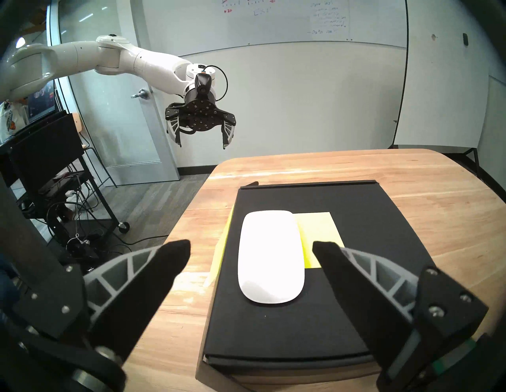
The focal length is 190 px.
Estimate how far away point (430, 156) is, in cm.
63.3
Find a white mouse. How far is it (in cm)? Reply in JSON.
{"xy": [271, 255], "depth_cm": 17.0}
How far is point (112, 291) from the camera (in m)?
0.058
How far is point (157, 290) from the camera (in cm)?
7.6
